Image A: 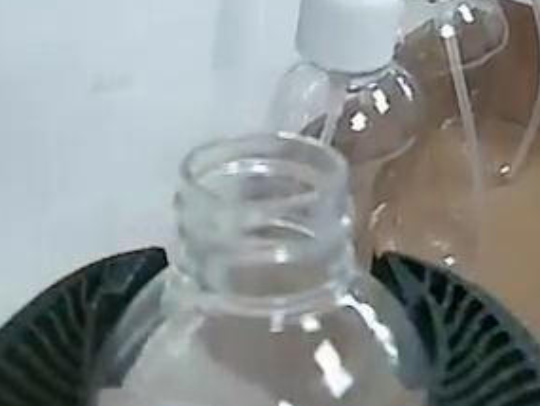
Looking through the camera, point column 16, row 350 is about 10cm away.
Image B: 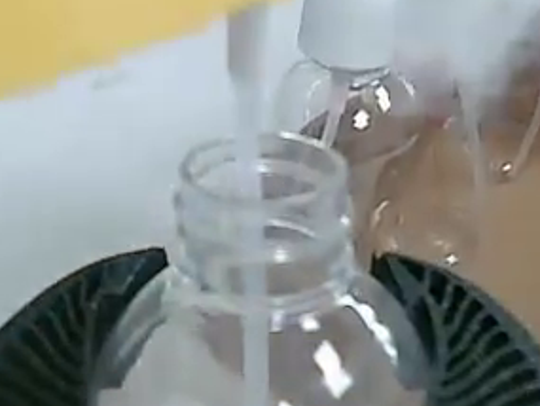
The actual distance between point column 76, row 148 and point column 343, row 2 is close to 17cm.
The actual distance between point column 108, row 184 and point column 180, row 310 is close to 21cm.
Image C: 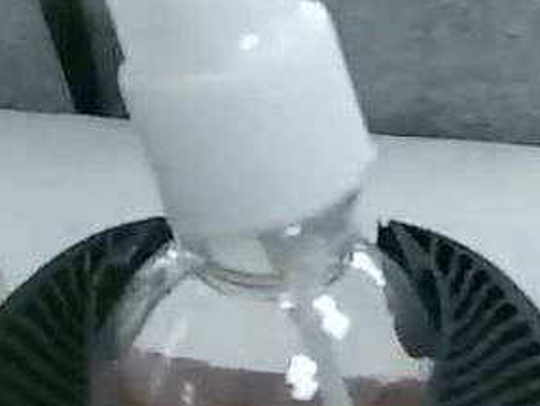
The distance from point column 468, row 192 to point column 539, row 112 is 5cm.
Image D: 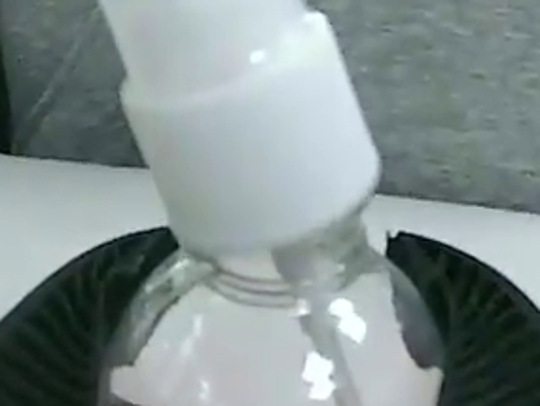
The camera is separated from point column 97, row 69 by 37cm.
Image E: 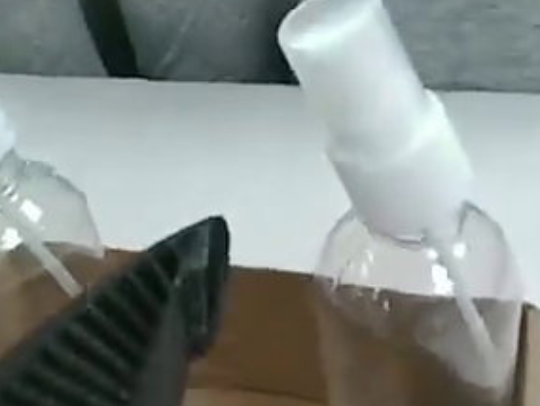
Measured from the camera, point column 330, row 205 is 33cm away.
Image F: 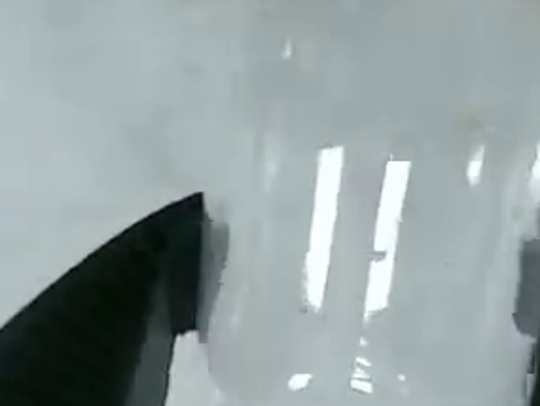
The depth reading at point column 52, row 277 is 18cm.
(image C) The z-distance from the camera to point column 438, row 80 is 36cm.
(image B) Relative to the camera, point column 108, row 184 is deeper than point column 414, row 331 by 20cm.
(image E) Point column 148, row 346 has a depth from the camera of 10cm.
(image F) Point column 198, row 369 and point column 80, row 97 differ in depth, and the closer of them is point column 80, row 97.
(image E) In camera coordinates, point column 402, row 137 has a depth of 14cm.
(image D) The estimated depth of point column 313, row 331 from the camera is 11cm.
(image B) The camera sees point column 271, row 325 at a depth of 11cm.
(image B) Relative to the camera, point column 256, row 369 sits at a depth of 11cm.
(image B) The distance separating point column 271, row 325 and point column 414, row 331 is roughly 2cm.
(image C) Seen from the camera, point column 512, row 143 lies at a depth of 37cm.
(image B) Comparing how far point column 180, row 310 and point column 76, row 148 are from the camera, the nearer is point column 180, row 310.
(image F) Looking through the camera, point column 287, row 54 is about 15cm away.
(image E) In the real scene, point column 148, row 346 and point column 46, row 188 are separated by 10cm, point to point.
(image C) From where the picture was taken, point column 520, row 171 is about 36cm away.
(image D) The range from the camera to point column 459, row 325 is 11cm.
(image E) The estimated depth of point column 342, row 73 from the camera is 13cm.
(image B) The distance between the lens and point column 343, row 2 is 18cm.
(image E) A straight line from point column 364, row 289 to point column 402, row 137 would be 4cm long.
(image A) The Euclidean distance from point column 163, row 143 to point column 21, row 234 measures 6cm.
